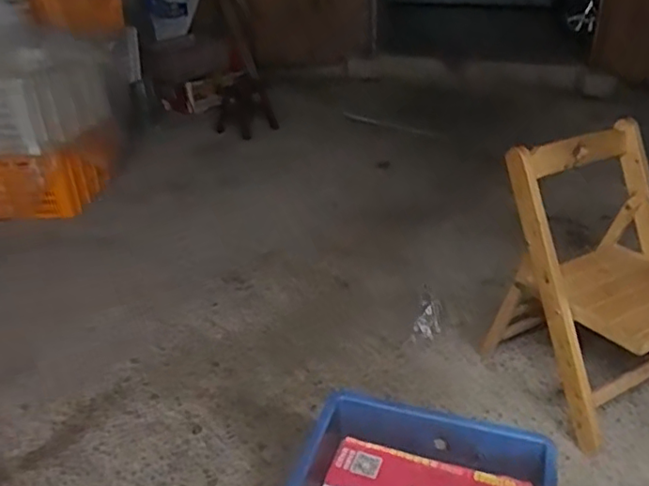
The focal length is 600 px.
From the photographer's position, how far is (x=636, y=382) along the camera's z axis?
1.198 meters

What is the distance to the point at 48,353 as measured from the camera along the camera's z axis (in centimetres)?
157.6

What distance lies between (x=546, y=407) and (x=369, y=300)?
0.484 m

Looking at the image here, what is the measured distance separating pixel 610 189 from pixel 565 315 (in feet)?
2.590

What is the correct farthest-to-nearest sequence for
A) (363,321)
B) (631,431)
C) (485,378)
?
(363,321) → (485,378) → (631,431)

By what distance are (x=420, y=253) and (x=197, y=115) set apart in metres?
1.280

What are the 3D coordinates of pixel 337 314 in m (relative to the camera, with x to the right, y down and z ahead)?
(0.034, 0.183, 1.524)

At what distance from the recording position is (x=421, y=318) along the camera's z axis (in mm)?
1452

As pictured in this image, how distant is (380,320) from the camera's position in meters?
1.461

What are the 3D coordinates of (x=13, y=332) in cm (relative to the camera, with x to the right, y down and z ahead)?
(-77.2, 22.3, 150.9)

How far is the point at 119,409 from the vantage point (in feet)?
4.321

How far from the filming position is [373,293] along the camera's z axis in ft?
5.034

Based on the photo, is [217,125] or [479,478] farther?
[217,125]

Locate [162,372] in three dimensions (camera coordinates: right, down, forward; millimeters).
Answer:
(-379, 305, 1418)

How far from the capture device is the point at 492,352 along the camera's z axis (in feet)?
4.516

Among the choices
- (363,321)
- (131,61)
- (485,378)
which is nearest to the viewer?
(485,378)

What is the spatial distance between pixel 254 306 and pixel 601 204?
1.073m

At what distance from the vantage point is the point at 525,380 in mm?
1333

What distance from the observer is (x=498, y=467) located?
767 mm

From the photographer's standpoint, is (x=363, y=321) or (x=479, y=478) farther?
(x=363, y=321)

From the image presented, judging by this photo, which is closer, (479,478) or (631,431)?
(479,478)

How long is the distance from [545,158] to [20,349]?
1277 mm

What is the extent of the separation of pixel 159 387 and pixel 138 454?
197mm
